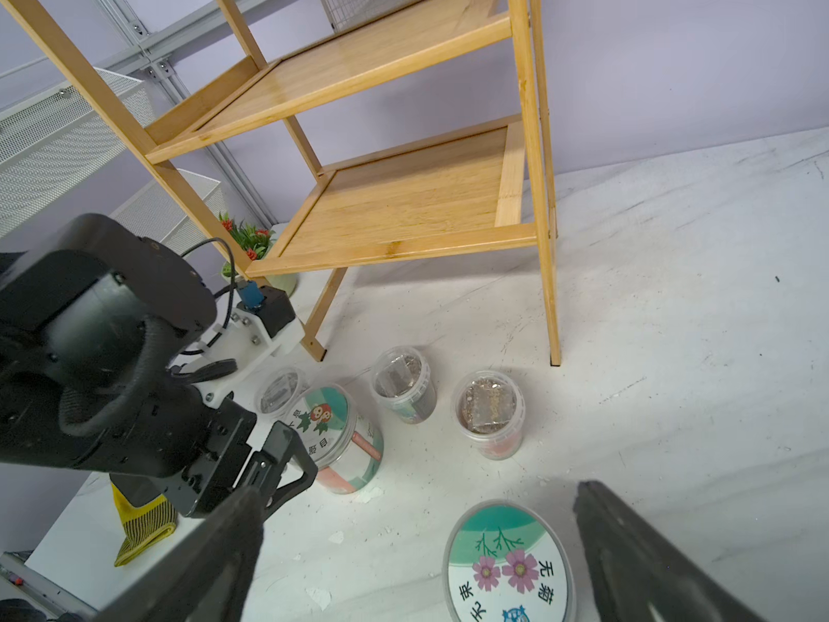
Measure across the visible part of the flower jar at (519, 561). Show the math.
Actual span ≈ 8.1 cm
Edge pixels: (443, 561), (568, 561)
Apparent span = 568 - 443 = 125 px
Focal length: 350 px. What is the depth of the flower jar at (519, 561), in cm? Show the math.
Distance from the camera = focal length · actual span / apparent span = 350 · 8.1 / 125 = 22.7 cm
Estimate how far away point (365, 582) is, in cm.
32.9
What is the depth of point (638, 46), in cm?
50.2
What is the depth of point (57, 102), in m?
0.553
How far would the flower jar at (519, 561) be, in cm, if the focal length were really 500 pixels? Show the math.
Distance from the camera = focal length · actual span / apparent span = 500 · 8.1 / 125 = 32.4 cm
